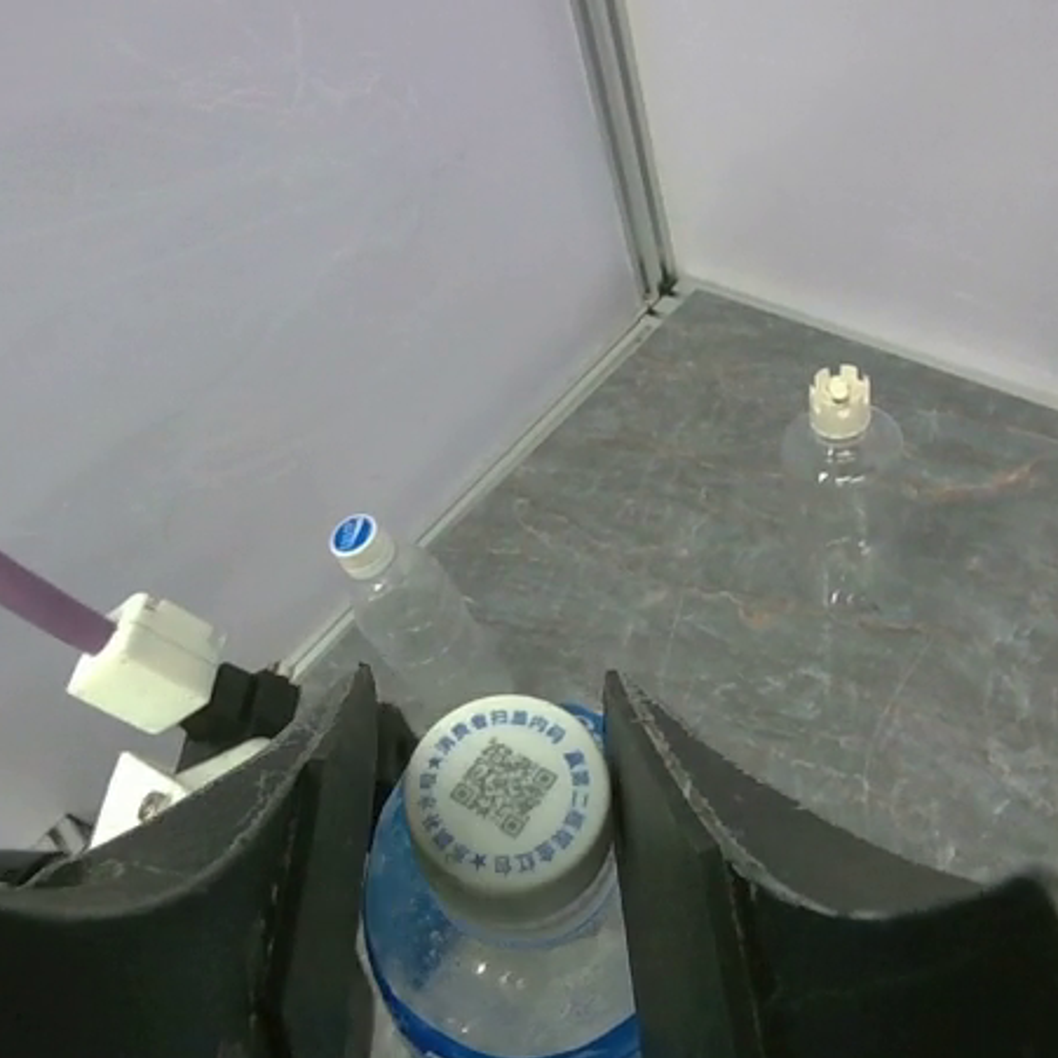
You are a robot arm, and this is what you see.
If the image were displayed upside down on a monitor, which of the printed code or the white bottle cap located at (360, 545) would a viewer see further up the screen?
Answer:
the printed code
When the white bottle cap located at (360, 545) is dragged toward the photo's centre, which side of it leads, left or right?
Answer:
right
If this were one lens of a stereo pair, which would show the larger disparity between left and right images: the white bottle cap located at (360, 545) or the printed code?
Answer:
the printed code
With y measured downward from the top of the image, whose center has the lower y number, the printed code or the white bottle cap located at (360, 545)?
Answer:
the white bottle cap
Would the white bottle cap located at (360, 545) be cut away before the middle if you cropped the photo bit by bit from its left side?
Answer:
yes
